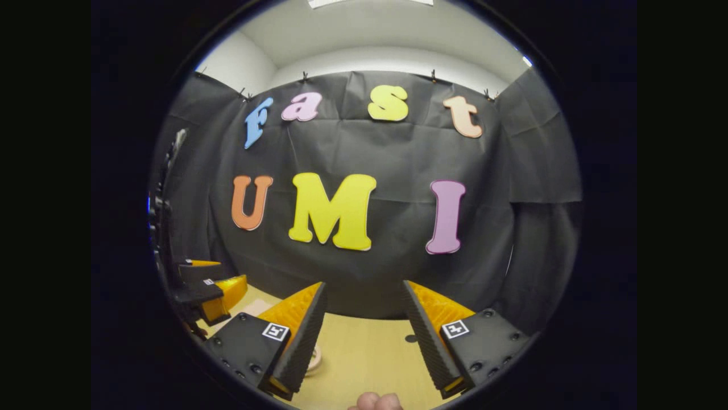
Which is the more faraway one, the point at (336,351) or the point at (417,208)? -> The point at (417,208).
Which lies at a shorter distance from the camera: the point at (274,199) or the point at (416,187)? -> The point at (416,187).
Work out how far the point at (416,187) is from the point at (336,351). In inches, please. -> 31.1 inches.
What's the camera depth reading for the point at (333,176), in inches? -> 30.5 inches.
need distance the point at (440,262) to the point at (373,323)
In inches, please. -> 17.4 inches.
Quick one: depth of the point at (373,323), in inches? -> 29.6 inches.
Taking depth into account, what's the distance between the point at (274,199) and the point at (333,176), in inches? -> 13.0 inches.
